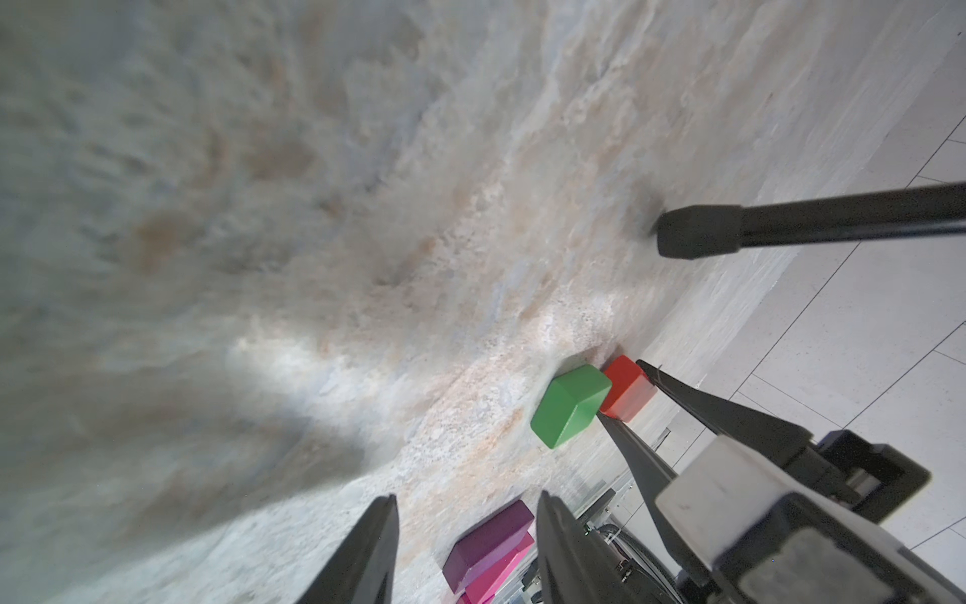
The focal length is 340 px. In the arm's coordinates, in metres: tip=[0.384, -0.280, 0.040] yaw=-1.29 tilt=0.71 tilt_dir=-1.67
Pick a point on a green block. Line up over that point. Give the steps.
Green block: at (575, 395)
Where the gripper would land: (424, 441)
Offset right in the picture ~ 0.064 m
Offset up in the picture ~ -0.015 m (as if seen from straight overhead; perspective puts the point's pixel above the landing spot)
Picture right, in the arm's axes = (cos(yaw), sin(yaw)) = (cos(-1.29), sin(-1.29)) = (0.277, -0.961)
Picture up, in the arm's axes = (-sin(yaw), cos(yaw)) = (0.961, 0.277)
Move = offset right * picture right + offset up * picture up = 0.064 * (0.277, -0.961) + (-0.015) * (0.961, 0.277) = (0.003, -0.066) m
Goal = tip + move = (0.384, -0.280) + (0.003, -0.066) = (0.387, -0.346) m
Distance to move = sqrt(0.003**2 + (-0.066)**2) = 0.066 m
Lined up before the move (within 0.02 m)? 0.066 >= 0.02, so no
